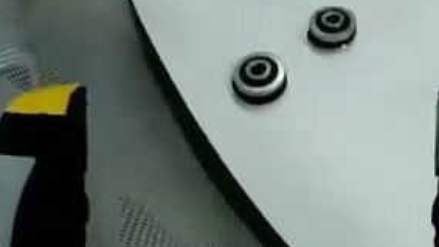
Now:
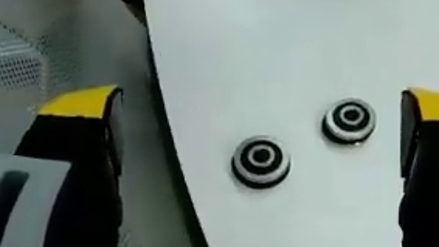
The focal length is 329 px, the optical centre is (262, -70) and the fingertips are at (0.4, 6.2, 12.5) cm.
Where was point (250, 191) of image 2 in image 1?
[254, 107]
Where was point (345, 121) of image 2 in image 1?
[328, 25]
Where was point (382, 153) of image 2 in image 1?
[369, 51]
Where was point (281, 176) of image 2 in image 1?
[280, 85]
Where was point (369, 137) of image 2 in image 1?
[354, 39]
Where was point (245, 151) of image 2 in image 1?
[243, 68]
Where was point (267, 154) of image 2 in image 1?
[263, 67]
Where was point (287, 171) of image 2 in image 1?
[284, 79]
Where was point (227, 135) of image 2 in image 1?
[221, 61]
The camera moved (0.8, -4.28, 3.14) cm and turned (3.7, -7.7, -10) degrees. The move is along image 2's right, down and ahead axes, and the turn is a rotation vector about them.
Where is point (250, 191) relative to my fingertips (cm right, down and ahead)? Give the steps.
In image 1: (254, 107)
Lens distortion: too large to triangulate
Estimated depth ≈ 18.8 cm
Right of the camera ≈ -0.9 cm
Down from the camera ≈ 19.5 cm
From the fingertips = (right, down, depth) − fingertips = (-0.9, 19.5, 18.8) − (0.4, 6.2, 12.5) = (-1.3, 13.3, 6.3) cm
Would closing now pinch that exact spot? no
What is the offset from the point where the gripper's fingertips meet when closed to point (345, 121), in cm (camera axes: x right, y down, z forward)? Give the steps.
In image 1: (328, 25)
Lens distortion: too large to triangulate
Estimated depth ≈ 22.5 cm
Right of the camera ≈ 6.6 cm
Down from the camera ≈ 15.3 cm
From the fingertips = (right, down, depth) − fingertips = (6.6, 15.3, 22.5) − (0.4, 6.2, 12.5) = (6.2, 9.1, 10.0) cm
Would closing now pinch that exact spot? no
